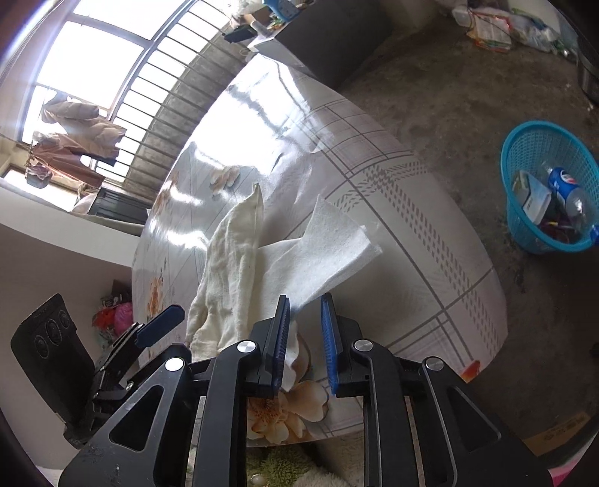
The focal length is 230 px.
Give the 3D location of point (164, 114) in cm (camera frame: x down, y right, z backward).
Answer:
(-125.3, -135.1, -159.4)

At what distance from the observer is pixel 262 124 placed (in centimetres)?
22.6

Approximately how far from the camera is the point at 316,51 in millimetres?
700

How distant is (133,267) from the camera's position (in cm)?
53.7

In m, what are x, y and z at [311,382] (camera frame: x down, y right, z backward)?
(0.077, 0.003, -0.115)

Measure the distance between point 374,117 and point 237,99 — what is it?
0.573 metres

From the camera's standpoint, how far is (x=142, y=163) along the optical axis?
182.3 cm

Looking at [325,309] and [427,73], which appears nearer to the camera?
[325,309]

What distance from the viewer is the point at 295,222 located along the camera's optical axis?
0.154m

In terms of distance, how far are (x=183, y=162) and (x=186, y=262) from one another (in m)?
0.260

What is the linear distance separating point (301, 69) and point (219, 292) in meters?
1.006

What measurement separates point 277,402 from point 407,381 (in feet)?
0.324

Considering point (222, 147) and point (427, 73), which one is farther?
point (427, 73)

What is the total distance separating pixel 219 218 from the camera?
9.02 inches

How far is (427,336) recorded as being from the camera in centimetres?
8.6

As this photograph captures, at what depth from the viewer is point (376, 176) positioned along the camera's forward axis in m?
0.125

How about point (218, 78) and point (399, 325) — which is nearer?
point (399, 325)
